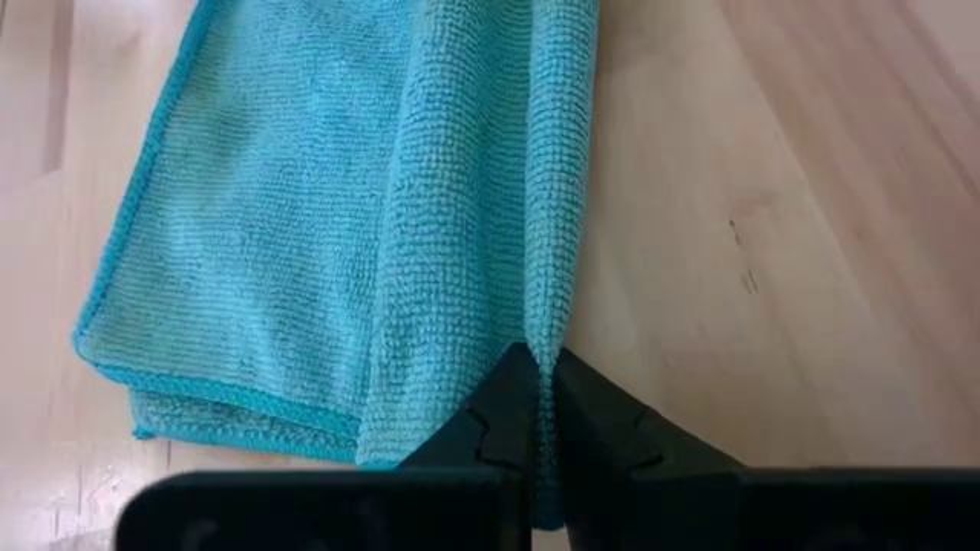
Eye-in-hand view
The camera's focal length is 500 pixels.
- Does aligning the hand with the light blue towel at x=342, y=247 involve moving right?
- no
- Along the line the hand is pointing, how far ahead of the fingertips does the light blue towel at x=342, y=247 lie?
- approximately 25 millimeters
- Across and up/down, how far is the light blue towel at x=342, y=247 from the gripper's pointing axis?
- left by 49 millimeters, up by 20 millimeters
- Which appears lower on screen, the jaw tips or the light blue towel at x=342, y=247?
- the jaw tips
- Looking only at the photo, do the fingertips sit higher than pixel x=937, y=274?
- no
